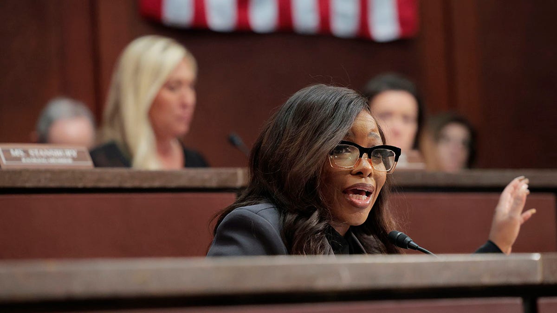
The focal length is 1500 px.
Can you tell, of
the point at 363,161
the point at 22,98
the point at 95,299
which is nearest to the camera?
the point at 95,299

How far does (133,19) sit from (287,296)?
8.55 metres

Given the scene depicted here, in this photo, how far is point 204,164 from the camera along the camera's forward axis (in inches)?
315

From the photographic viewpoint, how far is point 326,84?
14.6ft

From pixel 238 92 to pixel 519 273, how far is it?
912cm

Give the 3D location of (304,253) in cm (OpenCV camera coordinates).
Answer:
(6, 24, 372)

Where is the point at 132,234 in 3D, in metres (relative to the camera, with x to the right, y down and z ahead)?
(-0.54, 0.29, 5.54)

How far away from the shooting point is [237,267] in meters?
2.07

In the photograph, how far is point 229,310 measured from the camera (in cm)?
214

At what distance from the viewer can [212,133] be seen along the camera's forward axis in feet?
37.0

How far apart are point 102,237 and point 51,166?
1.60 feet

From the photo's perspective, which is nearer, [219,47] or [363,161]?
[363,161]

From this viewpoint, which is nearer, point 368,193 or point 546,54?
point 368,193

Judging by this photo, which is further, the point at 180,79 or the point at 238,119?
the point at 238,119

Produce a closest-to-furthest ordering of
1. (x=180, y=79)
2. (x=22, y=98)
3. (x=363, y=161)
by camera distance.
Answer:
1. (x=363, y=161)
2. (x=180, y=79)
3. (x=22, y=98)

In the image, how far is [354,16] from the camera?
1145 cm

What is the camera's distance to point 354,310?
2.26 metres

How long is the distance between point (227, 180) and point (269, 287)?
3861 mm

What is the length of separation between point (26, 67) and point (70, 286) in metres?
8.43

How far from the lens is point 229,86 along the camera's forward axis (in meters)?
11.4

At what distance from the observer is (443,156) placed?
9.55 metres

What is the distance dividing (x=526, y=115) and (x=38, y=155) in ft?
22.9

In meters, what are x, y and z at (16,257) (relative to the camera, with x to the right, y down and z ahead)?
(-0.91, 0.35, 5.22)
